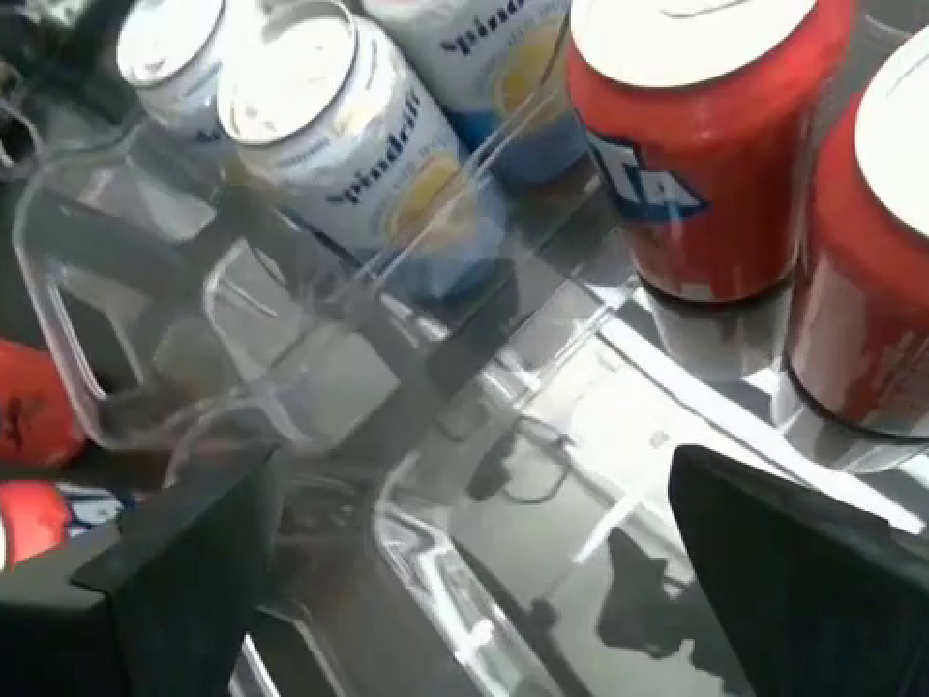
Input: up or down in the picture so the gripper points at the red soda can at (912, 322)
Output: Up.
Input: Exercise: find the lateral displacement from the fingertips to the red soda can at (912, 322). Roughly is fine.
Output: 3in right.
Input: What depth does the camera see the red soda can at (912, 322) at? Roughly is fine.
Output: 5in.
